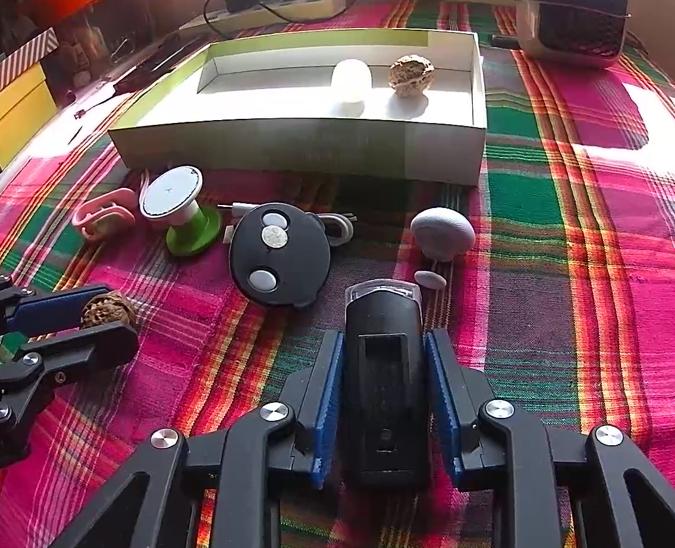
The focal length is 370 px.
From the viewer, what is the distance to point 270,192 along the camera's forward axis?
0.628 ft

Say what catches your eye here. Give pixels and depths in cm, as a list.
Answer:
- black lamp [383, 380]: 10.6 cm
- box [294, 142]: 18.1 cm
- heater [574, 0]: 20.0 cm
- black round disc [279, 255]: 14.1 cm

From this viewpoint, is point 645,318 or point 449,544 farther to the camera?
point 645,318

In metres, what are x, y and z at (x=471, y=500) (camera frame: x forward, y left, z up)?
(0.094, -0.040, -0.073)

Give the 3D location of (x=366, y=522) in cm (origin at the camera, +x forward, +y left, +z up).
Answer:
(9.6, -0.7, -7.9)

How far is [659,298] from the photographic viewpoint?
117 millimetres

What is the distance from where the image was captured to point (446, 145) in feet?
0.519

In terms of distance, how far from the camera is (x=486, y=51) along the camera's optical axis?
28.2 cm

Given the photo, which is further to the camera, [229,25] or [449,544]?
[229,25]

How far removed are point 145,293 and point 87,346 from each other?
0.050 metres

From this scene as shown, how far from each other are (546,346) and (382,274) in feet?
0.238

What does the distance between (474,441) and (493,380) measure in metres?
0.050

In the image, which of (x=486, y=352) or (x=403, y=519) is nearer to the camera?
(x=403, y=519)

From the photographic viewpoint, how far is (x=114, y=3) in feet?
1.354

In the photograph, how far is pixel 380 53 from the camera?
258 millimetres

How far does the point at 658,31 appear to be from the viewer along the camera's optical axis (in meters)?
0.311

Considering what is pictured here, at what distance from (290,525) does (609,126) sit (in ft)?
0.982

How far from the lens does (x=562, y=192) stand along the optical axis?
0.160 meters
